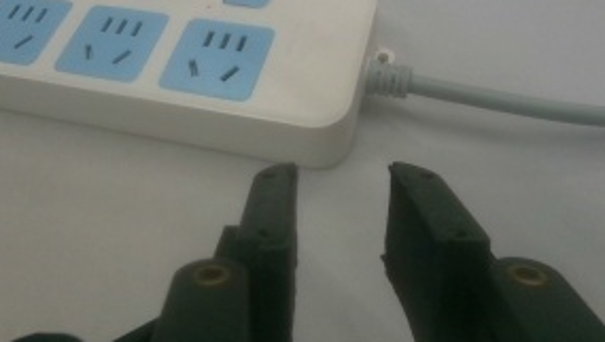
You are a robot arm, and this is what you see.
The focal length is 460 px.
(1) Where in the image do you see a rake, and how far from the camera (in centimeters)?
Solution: not in the image
(2) Find the strip and give the pixel.
Solution: (162, 47)
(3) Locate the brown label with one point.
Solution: not in view
(4) What is the distance between the camera and the surface at (355, 181) (centimeters)? Number only.
Solution: 17.2
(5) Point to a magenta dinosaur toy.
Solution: magenta dinosaur toy not visible
